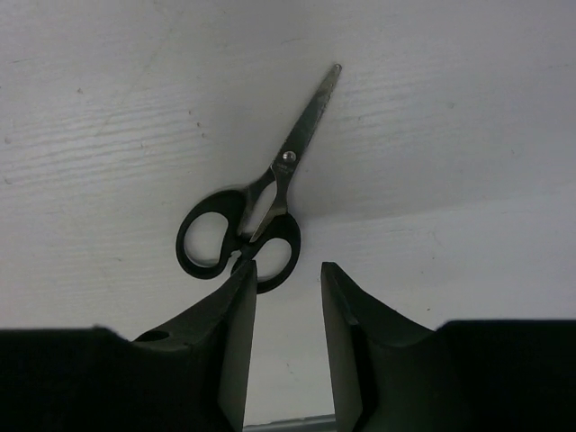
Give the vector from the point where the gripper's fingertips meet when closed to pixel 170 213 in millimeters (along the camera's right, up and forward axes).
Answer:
(-54, 25, 14)

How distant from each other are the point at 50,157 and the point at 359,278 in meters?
0.15

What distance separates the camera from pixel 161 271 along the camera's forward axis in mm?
183

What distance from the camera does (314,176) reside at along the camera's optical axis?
6.13 inches

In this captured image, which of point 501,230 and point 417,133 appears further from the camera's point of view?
point 501,230

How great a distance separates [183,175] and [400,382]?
127 mm

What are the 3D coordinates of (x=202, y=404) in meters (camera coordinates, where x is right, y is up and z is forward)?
(-0.016, -0.034, 0.064)

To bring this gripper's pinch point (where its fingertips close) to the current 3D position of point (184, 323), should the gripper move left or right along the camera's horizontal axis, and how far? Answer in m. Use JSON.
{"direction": "left", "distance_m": 0.024}

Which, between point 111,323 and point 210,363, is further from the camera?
point 111,323

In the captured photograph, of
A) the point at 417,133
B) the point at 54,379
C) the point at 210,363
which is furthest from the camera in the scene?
the point at 417,133

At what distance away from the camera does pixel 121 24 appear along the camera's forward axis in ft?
0.39

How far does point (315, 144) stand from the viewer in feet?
0.48

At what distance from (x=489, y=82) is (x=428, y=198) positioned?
0.176ft

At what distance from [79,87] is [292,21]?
0.269 ft

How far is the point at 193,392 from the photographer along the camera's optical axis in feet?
0.19

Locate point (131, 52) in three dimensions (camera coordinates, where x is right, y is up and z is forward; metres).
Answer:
(-0.057, 0.059, 0.125)

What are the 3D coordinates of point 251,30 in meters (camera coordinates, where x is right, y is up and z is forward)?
(-0.014, 0.066, 0.122)

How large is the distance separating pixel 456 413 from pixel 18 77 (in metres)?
0.17

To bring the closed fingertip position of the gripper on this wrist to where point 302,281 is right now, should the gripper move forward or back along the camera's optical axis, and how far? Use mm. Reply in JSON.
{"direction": "forward", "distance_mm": 42}

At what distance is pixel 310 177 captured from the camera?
156 mm

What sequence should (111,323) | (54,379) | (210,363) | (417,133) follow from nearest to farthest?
(54,379), (210,363), (417,133), (111,323)

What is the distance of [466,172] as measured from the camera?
15.8cm

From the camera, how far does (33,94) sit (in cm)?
13.1

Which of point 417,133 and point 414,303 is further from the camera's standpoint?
point 414,303

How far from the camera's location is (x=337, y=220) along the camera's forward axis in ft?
0.56

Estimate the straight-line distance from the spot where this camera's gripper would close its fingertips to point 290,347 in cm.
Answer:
9.4
